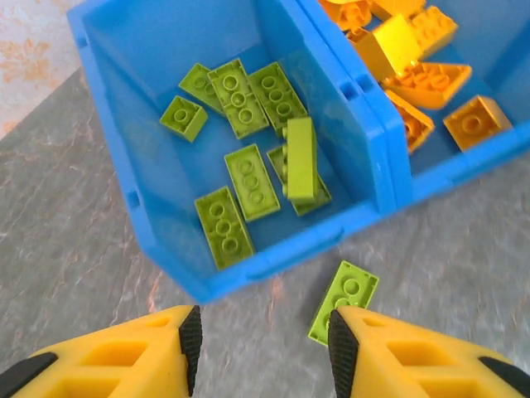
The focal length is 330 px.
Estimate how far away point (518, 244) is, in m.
0.250
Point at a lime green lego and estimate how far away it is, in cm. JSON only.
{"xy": [224, 225], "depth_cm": 27.6}
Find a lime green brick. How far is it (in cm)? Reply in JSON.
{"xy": [185, 116], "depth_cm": 31.8}
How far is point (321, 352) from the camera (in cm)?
25.5
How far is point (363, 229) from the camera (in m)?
0.275
